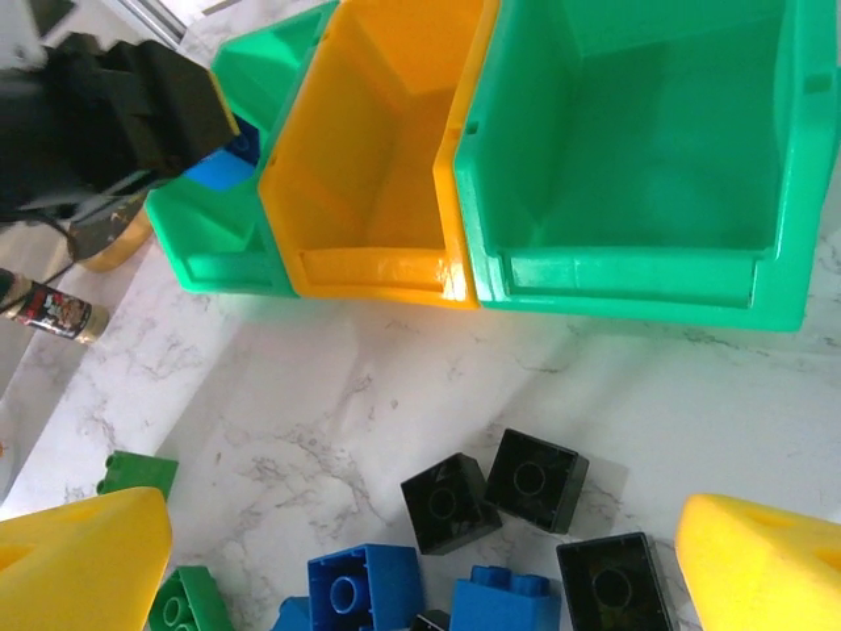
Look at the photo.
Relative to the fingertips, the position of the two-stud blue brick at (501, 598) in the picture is lower.
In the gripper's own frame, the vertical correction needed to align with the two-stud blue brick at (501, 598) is 95 mm down.
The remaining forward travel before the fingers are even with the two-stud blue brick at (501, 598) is 56 mm.
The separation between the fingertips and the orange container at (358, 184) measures 266 mm.
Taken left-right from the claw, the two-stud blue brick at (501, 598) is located 28 mm right.
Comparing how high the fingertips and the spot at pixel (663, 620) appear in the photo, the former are higher.
